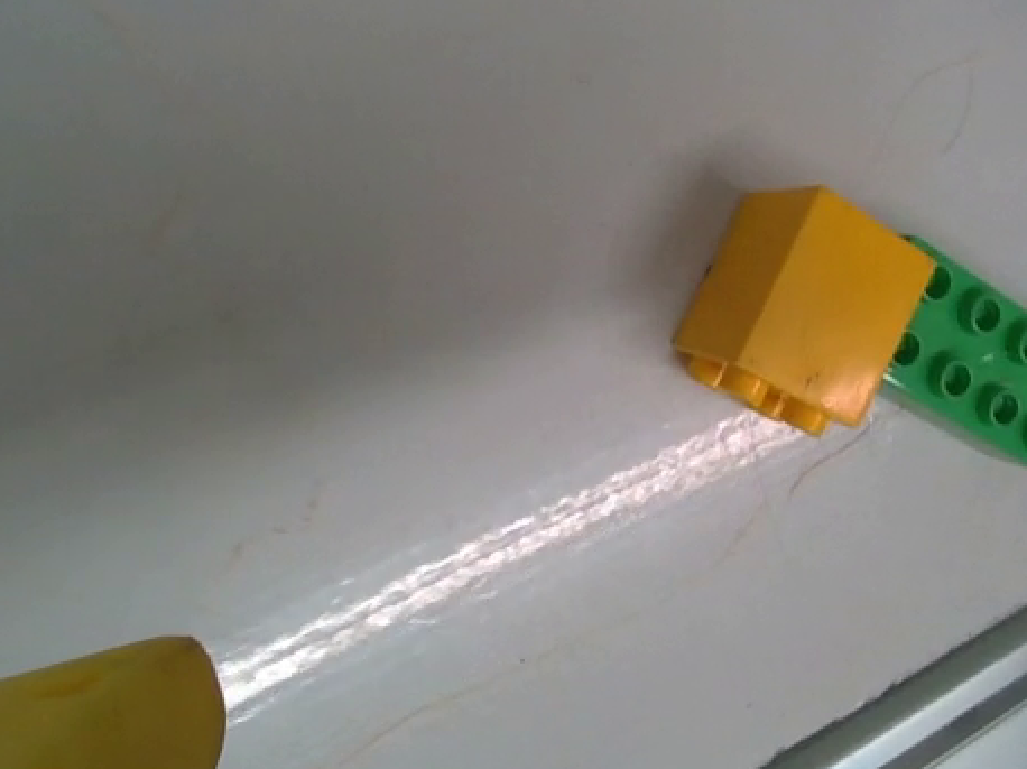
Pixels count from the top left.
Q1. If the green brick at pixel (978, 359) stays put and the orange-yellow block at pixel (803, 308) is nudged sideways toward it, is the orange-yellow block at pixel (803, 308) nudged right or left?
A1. Right

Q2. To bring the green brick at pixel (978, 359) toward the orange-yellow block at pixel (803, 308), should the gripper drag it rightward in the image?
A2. No

